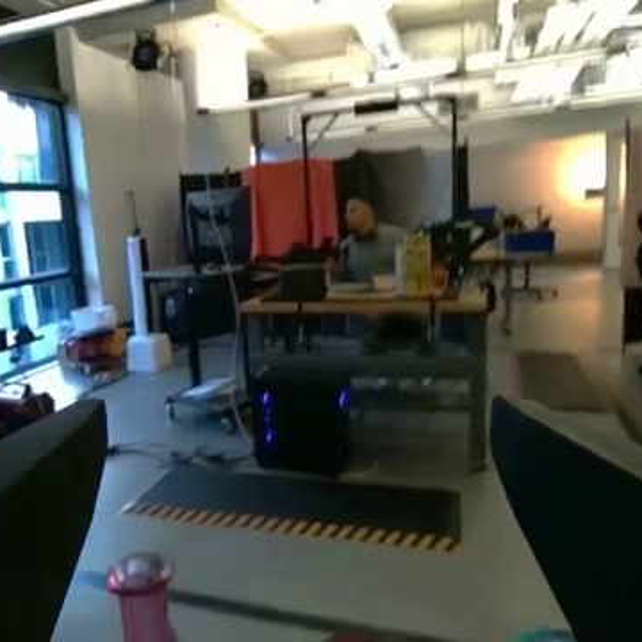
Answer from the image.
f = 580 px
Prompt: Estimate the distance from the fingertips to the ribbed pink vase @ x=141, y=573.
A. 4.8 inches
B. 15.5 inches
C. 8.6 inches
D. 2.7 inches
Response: C

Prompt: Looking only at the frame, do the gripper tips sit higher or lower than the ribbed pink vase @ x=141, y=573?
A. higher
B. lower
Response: A

